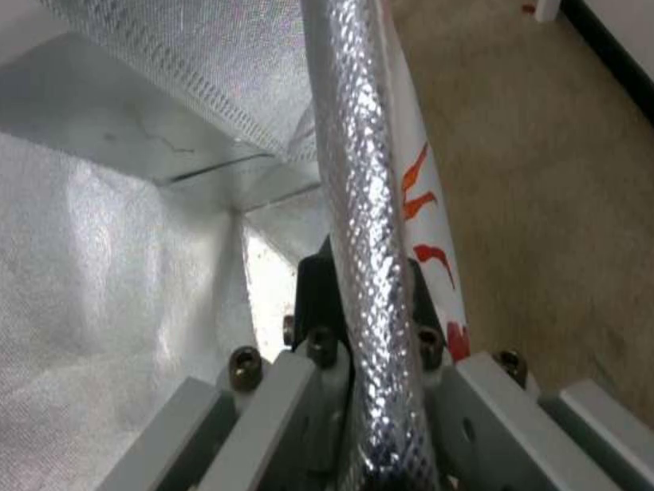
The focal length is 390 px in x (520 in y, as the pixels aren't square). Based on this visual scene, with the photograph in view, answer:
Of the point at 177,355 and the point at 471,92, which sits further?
the point at 471,92

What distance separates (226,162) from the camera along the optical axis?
251 mm

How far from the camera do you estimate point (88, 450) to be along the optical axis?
0.210 meters

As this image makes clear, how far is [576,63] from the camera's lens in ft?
3.109

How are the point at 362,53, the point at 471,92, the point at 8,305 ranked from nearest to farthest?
1. the point at 362,53
2. the point at 8,305
3. the point at 471,92

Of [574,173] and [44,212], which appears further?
[574,173]

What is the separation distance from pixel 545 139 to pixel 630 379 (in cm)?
40.5

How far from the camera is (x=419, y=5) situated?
1107 mm

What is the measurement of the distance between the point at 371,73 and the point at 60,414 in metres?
0.215

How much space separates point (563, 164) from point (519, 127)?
11.1 centimetres

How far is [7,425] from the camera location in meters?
0.184

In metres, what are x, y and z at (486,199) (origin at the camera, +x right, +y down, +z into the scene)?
(0.323, -0.070, 0.789)

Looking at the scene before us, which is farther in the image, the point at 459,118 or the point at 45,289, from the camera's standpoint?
the point at 459,118

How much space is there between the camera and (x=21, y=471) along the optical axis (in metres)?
0.187

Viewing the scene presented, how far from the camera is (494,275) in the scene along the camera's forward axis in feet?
2.334

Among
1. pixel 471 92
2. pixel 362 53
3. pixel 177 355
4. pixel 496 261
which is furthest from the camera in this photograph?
pixel 471 92

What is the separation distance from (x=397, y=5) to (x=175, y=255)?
1.041m

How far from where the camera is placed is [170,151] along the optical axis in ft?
0.751

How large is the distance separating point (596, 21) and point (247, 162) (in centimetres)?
106.3

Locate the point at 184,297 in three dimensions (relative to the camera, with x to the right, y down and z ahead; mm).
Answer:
(-101, 28, 272)

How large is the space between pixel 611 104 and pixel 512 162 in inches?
10.91

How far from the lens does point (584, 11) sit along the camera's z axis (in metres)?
0.973

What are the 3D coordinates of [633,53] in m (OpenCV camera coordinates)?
(0.687, -0.324, 0.867)
